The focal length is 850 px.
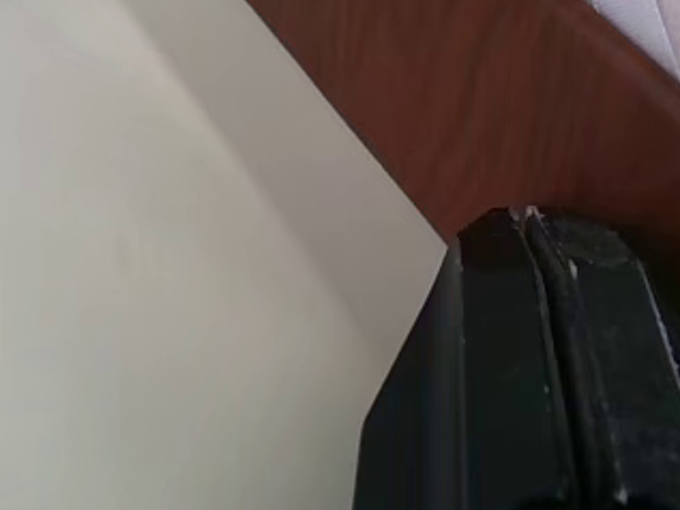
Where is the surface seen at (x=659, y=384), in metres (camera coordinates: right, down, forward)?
(0.025, 0.010, 0.064)

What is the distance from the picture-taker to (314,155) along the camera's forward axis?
14.6 centimetres

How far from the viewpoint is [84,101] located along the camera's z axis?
0.151 metres

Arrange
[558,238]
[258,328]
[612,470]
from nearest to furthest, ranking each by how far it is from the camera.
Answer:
[612,470] < [558,238] < [258,328]

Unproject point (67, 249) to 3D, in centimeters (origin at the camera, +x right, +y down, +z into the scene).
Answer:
(-4.1, -0.1, 13.6)

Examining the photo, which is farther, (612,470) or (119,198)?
(119,198)

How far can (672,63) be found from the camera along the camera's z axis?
0.076m

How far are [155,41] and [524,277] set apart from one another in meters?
0.106

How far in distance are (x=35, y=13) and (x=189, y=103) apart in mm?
37

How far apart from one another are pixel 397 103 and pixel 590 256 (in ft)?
0.173

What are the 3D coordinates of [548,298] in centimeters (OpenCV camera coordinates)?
(1.8, 0.4, 7.3)

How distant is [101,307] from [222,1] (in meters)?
0.066

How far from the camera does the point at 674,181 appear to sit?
79 mm

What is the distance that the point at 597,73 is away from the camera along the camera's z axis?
0.265ft

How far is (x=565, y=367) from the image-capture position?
65 mm

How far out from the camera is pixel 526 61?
9.0 centimetres

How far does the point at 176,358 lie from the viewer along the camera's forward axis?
128 millimetres

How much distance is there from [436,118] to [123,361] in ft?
0.185

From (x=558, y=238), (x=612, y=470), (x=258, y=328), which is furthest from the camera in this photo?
(x=258, y=328)

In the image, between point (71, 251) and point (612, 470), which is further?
point (71, 251)

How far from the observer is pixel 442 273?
0.261ft

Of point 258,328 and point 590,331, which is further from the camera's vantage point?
point 258,328
